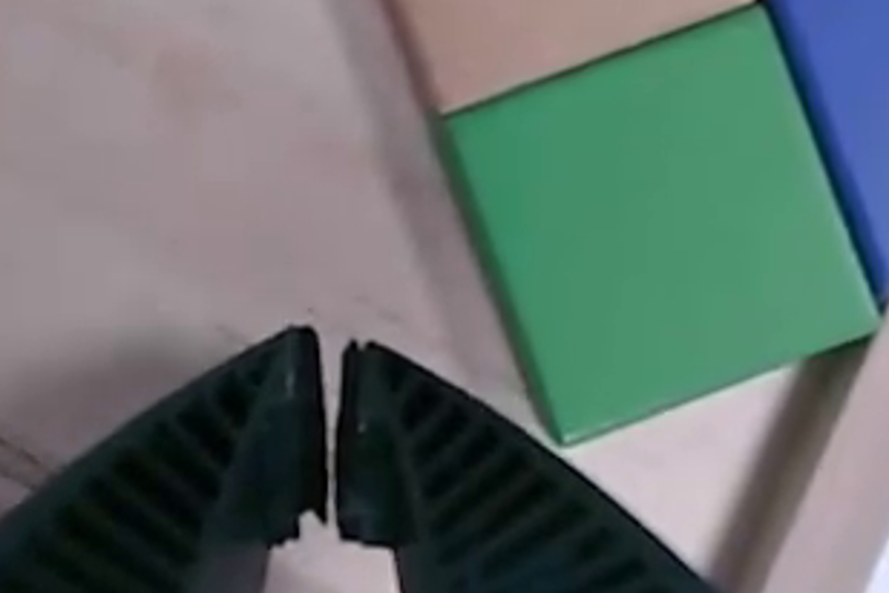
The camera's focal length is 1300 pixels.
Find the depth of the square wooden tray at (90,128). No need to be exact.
137mm
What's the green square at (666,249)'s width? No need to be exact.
35mm
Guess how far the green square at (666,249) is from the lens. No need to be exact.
129mm
